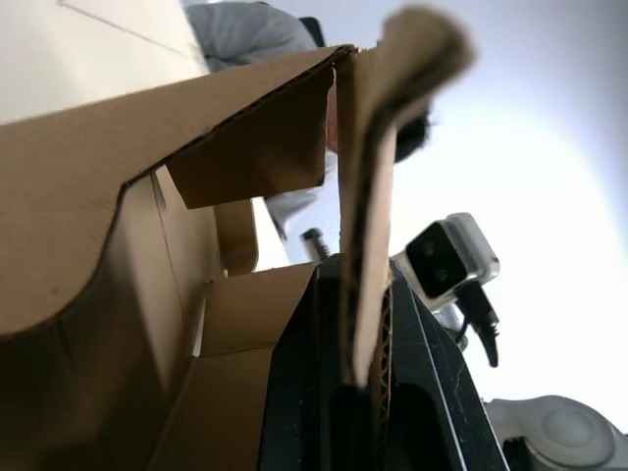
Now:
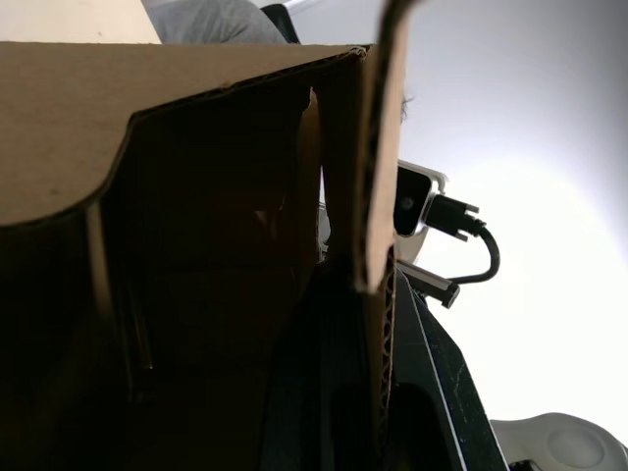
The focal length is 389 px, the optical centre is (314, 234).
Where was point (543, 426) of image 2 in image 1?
[542, 404]
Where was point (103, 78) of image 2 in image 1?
moved
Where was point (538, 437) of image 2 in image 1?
[537, 413]
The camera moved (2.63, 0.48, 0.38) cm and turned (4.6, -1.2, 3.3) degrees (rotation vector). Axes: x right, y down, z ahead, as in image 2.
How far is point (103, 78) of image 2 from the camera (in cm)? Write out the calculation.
In image 1: it moved, so can't triangulate
Estimated depth ≈ 5.6 cm
